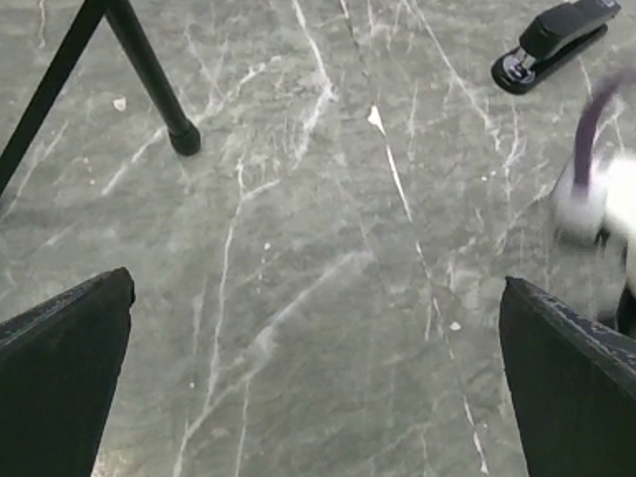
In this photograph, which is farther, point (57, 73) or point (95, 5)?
point (57, 73)

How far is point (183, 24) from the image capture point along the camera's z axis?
46.6 centimetres

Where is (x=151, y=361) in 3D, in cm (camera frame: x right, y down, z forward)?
(-8.9, 6.6, 35.4)

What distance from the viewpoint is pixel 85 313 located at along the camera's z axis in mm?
126

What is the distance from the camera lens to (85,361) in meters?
0.126

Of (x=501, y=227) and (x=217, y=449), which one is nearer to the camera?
(x=217, y=449)

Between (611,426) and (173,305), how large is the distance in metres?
0.307

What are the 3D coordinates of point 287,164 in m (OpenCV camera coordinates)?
(-0.020, -0.049, 0.433)

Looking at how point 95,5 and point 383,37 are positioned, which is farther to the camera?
point 383,37

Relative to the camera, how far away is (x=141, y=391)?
34.5 centimetres

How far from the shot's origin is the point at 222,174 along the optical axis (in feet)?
1.367

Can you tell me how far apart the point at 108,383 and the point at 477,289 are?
12.71 inches

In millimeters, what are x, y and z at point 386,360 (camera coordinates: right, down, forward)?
(41, 72, 387)

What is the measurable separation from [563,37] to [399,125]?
5.73 inches

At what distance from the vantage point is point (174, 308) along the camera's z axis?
14.56 inches

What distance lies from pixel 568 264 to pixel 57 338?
1.332 feet

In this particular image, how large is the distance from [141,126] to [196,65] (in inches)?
2.57

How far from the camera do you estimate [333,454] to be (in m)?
0.355

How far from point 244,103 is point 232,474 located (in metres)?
0.240

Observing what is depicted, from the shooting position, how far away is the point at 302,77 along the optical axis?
0.470 m

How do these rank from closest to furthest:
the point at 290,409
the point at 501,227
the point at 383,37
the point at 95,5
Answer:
the point at 95,5
the point at 290,409
the point at 501,227
the point at 383,37

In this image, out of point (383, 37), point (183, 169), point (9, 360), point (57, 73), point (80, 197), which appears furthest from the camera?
point (383, 37)

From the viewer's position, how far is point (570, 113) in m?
0.525
